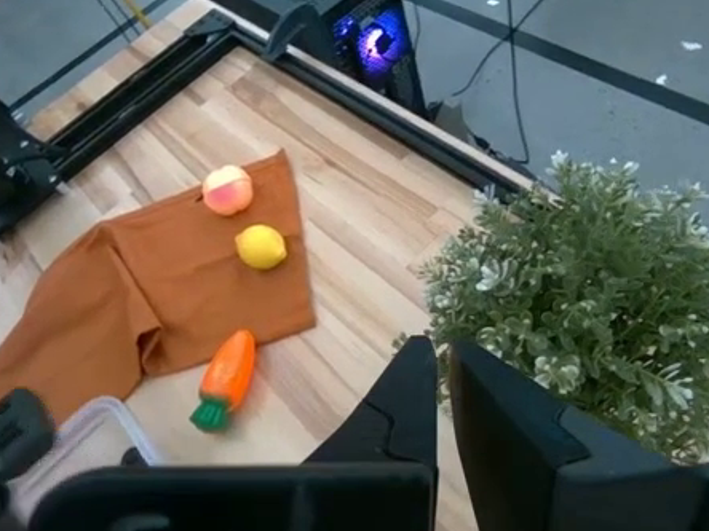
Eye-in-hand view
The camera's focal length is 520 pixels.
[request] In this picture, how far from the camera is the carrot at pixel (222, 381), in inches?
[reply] 17.7 in.
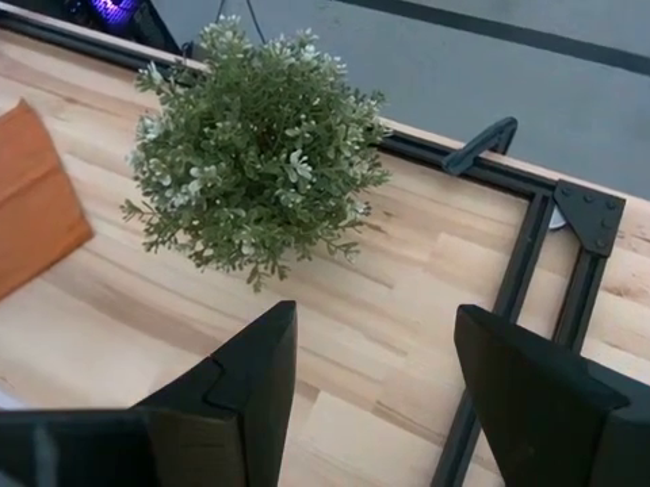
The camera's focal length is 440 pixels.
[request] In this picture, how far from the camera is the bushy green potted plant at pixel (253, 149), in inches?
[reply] 10.9 in.
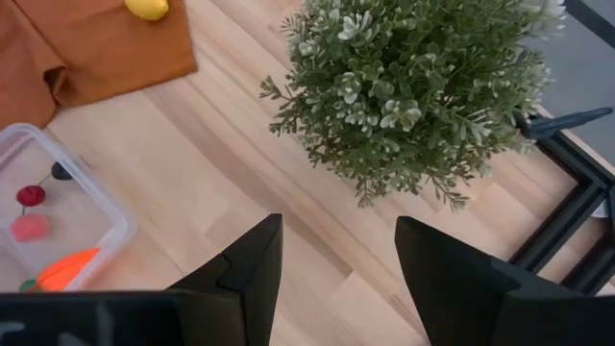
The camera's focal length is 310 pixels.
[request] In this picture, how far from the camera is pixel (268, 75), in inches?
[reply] 15.0 in.
